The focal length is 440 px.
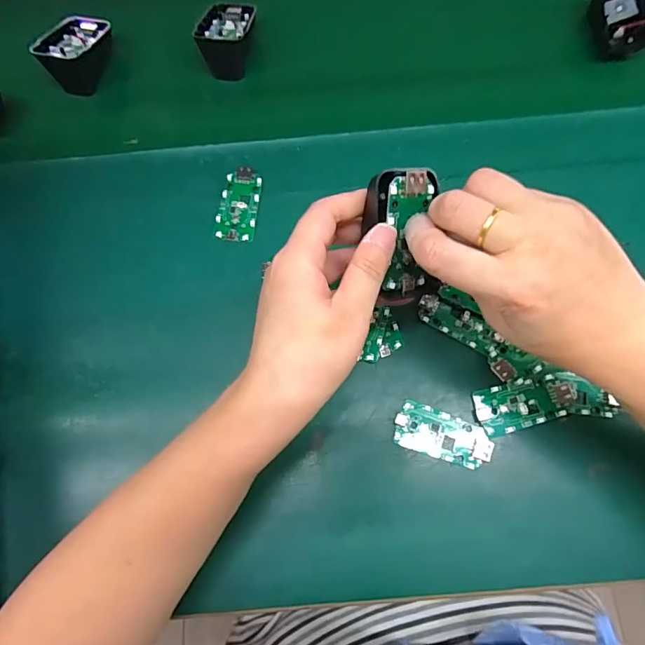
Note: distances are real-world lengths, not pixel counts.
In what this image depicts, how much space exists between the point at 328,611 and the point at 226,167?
368mm

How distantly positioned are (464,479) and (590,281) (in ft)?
0.521

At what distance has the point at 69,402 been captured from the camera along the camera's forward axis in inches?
12.26

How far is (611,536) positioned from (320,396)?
0.220 metres

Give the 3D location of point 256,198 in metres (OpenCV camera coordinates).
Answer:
(-0.054, -0.100, 0.356)

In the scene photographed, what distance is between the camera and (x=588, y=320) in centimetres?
19.6

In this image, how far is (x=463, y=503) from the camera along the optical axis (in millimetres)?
287

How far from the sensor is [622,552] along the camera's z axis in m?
0.269

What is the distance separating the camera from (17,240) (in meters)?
0.352

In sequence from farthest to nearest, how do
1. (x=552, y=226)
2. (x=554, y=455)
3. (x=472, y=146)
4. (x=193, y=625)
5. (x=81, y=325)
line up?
(x=193, y=625)
(x=472, y=146)
(x=81, y=325)
(x=554, y=455)
(x=552, y=226)

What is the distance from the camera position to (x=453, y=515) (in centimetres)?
28.7

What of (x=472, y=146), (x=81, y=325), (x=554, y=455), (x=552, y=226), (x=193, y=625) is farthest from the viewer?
(x=193, y=625)

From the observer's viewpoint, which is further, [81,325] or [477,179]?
[81,325]

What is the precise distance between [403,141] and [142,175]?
22.0 centimetres

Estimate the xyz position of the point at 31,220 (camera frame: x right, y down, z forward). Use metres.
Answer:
(-0.236, -0.083, 0.357)

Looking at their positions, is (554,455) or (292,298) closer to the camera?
(292,298)

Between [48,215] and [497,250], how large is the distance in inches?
13.65

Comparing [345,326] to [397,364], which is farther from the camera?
[397,364]

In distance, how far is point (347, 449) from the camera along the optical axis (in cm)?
30.1

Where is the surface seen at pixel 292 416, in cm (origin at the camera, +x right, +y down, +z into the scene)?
(-1.4, 4.2, 19.6)

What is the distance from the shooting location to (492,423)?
0.980 feet

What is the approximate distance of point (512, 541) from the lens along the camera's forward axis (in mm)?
277

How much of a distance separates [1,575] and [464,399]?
32.4cm
